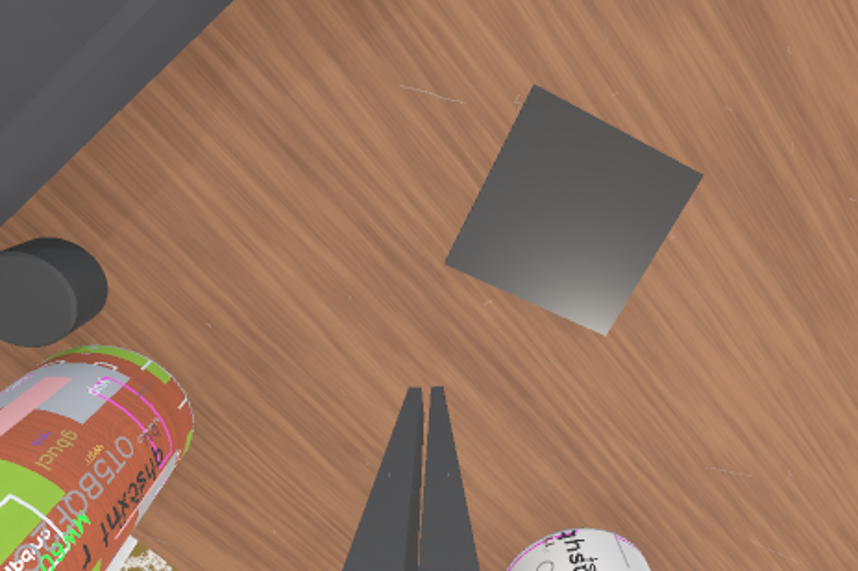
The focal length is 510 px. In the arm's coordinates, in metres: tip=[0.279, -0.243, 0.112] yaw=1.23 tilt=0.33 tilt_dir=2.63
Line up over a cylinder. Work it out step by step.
Cylinder: at (43, 291)
Where the gripper would land: (427, 276)
Error right in the picture ≈ -0.148 m
Error up in the picture ≈ 0.008 m, ignoring height (the point only appears below the landing spot because of the viewpoint)
Picture right, in the arm's axes = (cos(yaw), sin(yaw)) = (cos(1.23), sin(1.23)) = (0.334, 0.942)
Picture up, in the arm's axes = (-sin(yaw), cos(yaw)) = (-0.942, 0.334)
Move = error right × picture right + error up × picture up = -0.148 × (0.334, 0.942) + 0.008 × (-0.942, 0.334) = (-0.057, -0.137) m
Goal = tip + move = (0.279, -0.243) + (-0.057, -0.137) = (0.222, -0.380) m
Distance to move = √((-0.057)² + (-0.137)²) = 0.148 m
Lined up to begin with (within 0.02 m)? 0.148 ≥ 0.02, so no
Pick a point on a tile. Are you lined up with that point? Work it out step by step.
Tile: at (572, 213)
Where the gripper would land: (427, 276)
Error right in the picture ≈ 0.063 m
Error up in the picture ≈ 0.028 m
Picture right, in the arm's axes = (cos(yaw), sin(yaw)) = (cos(1.23), sin(1.23)) = (0.334, 0.942)
Picture up, in the arm's axes = (-sin(yaw), cos(yaw)) = (-0.942, 0.334)
Move = error right × picture right + error up × picture up = 0.063 × (0.334, 0.942) + 0.028 × (-0.942, 0.334) = (-0.005, 0.069) m
Goal = tip + move = (0.279, -0.243) + (-0.005, 0.069) = (0.274, -0.174) m
Distance to move = √((-0.005)² + 0.069²) = 0.069 m
Lined up (within 0.02 m)? 0.069 ≥ 0.02, so no
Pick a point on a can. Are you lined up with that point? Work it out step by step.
Can: at (78, 468)
Where the gripper would land: (427, 276)
Error right in the picture ≈ -0.118 m
Error up in the picture ≈ -0.040 m
Picture right, in the arm's axes = (cos(yaw), sin(yaw)) = (cos(1.23), sin(1.23)) = (0.334, 0.942)
Picture up, in the arm's axes = (-sin(yaw), cos(yaw)) = (-0.942, 0.334)
Move = error right × picture right + error up × picture up = -0.118 × (0.334, 0.942) + (-0.040) × (-0.942, 0.334) = (-0.002, -0.125) m
Goal = tip + move = (0.279, -0.243) + (-0.002, -0.125) = (0.277, -0.368) m
Distance to move = √((-0.002)² + (-0.125)²) = 0.125 m
Lined up (within 0.02 m)? 0.125 ≥ 0.02, so no
